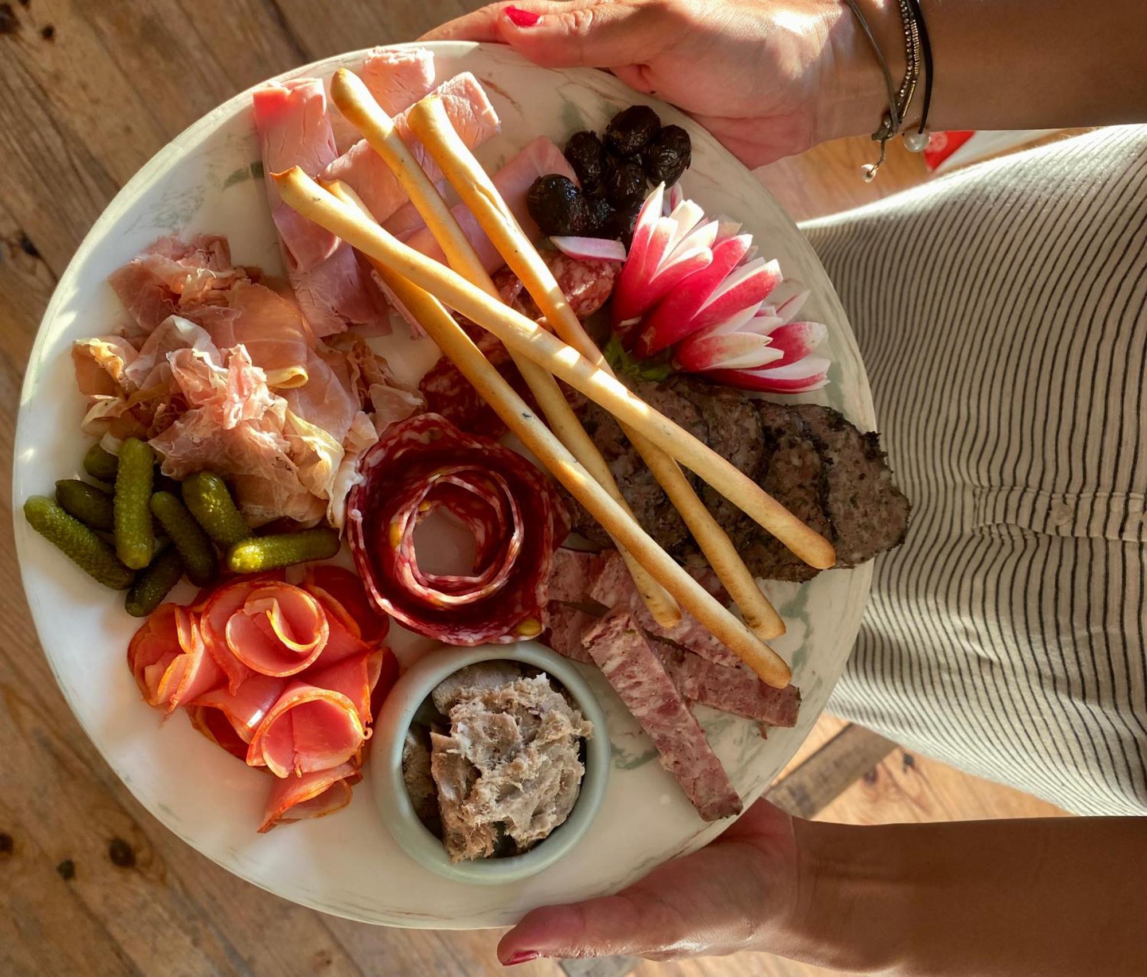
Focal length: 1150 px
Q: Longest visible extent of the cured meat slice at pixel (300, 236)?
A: 8.6 cm.
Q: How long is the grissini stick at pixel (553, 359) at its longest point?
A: 22.2 cm.
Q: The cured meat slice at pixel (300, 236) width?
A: 2.9 cm.
